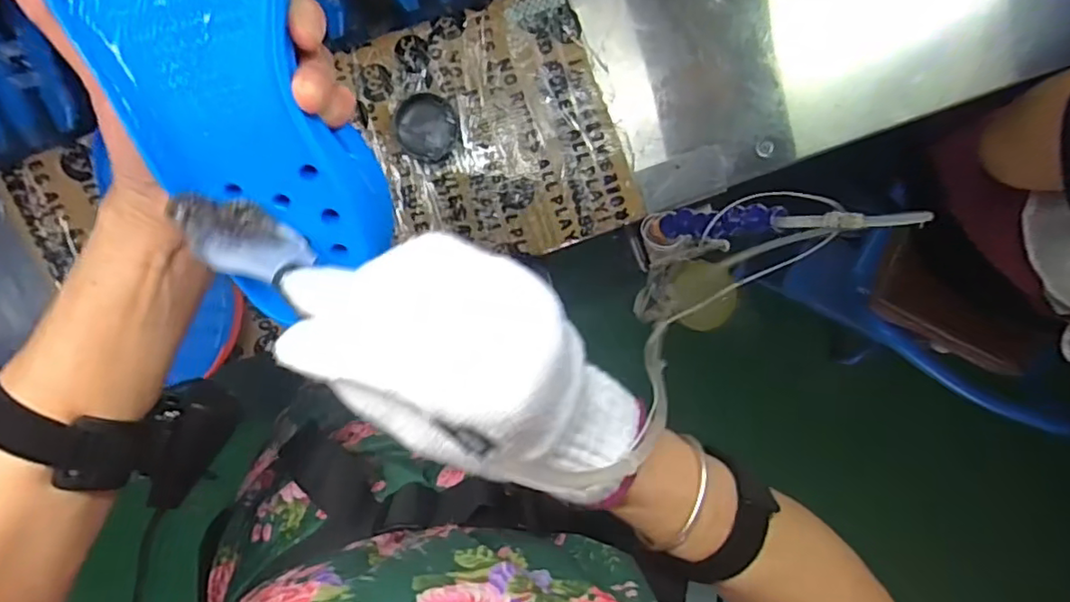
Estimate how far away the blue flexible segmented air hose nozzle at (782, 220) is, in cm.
50.8
